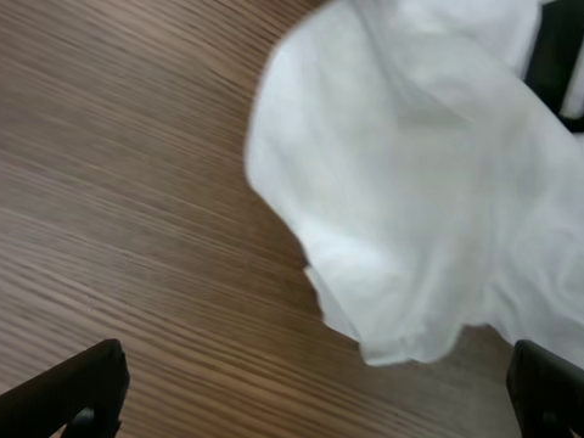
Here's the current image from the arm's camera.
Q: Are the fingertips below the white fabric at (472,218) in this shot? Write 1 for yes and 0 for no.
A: 1
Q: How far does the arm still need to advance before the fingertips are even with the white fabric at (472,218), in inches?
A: 4.4 inches
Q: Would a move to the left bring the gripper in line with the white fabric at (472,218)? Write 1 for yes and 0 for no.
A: 0
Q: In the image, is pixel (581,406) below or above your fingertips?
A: below
